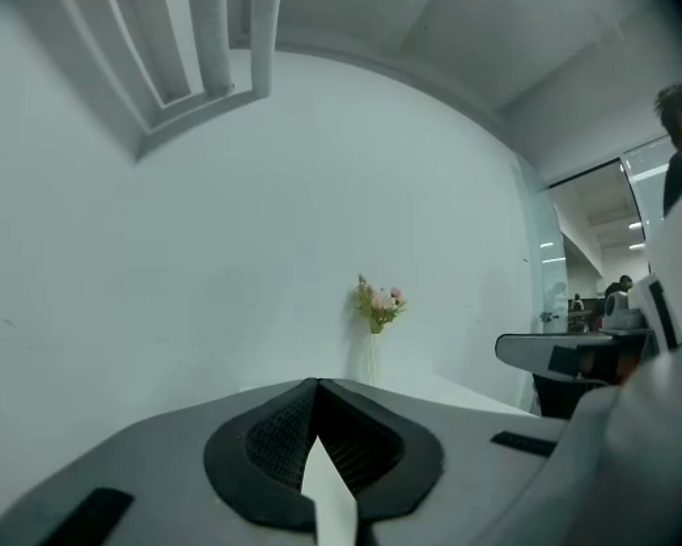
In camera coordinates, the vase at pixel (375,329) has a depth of 62.3 centimetres.
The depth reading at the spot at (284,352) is 62.0 centimetres.
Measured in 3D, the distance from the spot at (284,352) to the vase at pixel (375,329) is 31.3 centimetres.
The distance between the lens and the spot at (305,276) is 68.0 centimetres.
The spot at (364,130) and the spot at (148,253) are 107.5 centimetres apart.
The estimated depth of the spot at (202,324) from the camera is 54.4 centimetres.
